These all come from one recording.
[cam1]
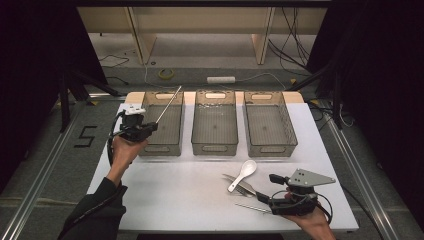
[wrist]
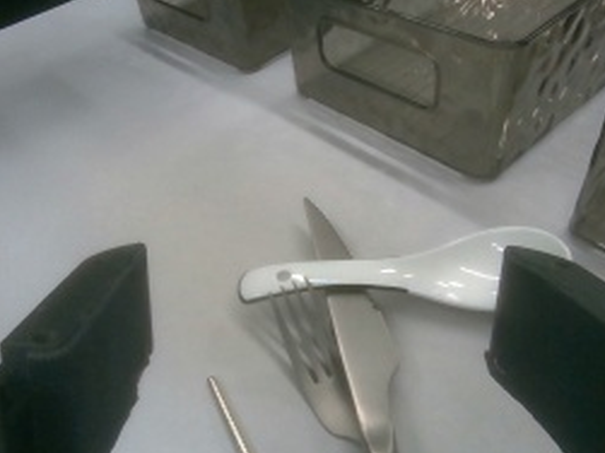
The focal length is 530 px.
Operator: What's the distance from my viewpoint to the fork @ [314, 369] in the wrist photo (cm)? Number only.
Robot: 20.8
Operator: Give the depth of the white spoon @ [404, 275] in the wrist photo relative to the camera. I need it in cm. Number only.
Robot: 22.0
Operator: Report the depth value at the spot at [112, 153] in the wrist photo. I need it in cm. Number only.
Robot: 33.4
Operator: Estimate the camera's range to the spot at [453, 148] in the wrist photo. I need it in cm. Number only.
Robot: 27.5
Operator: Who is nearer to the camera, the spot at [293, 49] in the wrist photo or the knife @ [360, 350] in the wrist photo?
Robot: knife @ [360, 350] in the wrist photo
